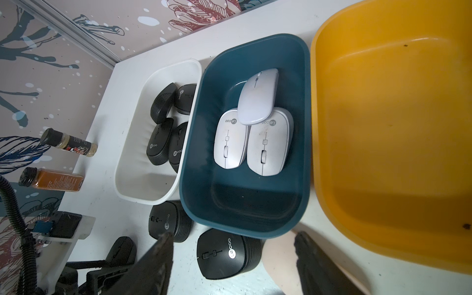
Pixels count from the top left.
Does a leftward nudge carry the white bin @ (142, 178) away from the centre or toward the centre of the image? away from the centre
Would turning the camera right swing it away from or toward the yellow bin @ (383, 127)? toward
